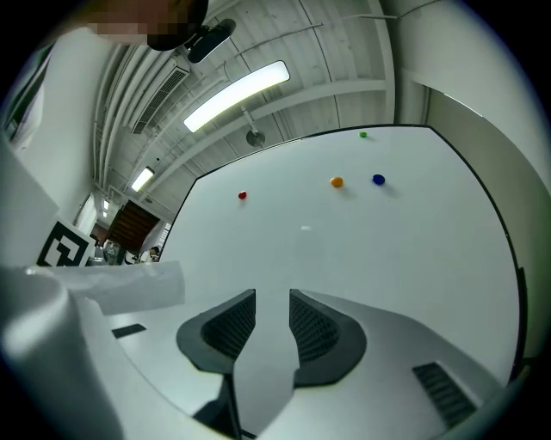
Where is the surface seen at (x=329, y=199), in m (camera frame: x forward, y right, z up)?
(0.275, 0.122, 0.049)

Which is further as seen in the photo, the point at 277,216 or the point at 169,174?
the point at 169,174

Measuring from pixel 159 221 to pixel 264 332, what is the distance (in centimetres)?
485.8

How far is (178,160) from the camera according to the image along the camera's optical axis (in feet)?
5.600

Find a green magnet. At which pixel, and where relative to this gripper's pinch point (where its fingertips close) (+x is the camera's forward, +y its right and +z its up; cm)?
[362,134], offset (23.0, 30.2, 34.5)

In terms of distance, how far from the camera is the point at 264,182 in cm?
40.1

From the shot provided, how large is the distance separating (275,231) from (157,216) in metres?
4.564

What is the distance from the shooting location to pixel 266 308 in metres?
0.211

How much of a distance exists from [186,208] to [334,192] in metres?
0.649

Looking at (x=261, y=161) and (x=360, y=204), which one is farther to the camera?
(x=261, y=161)

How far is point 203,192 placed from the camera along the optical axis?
0.570 metres

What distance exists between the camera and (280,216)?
1.005 ft

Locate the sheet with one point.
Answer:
(129,289)

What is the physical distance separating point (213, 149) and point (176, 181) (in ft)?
3.952

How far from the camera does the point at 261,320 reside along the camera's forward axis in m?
0.202

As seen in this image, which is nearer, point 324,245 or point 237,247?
point 324,245

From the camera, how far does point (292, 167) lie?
0.387m

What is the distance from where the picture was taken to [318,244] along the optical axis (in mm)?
236

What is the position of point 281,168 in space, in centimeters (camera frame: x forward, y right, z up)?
(40.5, 2.4, 17.5)
